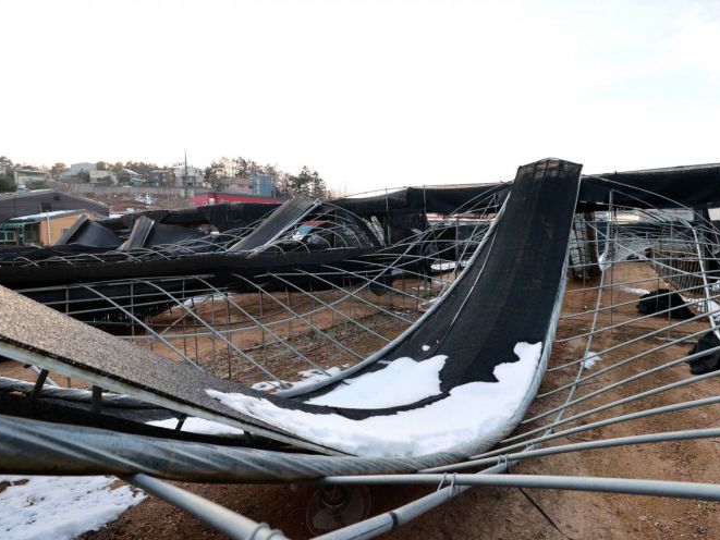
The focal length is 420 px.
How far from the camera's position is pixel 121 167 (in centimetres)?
7183

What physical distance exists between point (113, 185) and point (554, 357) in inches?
2287

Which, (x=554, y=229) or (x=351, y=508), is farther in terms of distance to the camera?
(x=554, y=229)

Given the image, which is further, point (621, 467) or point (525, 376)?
point (525, 376)

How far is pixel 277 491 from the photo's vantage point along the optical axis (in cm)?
312

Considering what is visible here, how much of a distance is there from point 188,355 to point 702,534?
255 inches

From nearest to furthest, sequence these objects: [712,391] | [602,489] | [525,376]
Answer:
[602,489] < [525,376] < [712,391]

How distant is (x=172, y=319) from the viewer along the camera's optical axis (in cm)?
918

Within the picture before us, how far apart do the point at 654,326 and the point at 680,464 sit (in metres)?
4.89

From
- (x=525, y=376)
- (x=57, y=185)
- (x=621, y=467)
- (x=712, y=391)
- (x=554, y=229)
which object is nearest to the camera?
(x=621, y=467)

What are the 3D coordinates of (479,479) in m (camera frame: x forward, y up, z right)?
(1.36, -0.68, 0.39)

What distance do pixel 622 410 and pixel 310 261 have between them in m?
4.57

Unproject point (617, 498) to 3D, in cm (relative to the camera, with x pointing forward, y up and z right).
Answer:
(287, -158, 179)

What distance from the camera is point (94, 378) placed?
1234mm

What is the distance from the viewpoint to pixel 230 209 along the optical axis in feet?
47.6

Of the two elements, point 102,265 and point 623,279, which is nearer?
point 102,265

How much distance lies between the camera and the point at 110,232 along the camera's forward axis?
1610 centimetres

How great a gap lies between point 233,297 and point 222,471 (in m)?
10.6

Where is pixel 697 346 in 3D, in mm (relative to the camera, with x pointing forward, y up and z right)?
(5113, -954, 4200)

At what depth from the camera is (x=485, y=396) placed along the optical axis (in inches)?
140

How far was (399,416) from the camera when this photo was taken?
3.18 m

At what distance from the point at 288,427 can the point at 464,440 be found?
50.4 inches

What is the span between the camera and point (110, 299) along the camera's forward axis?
470cm
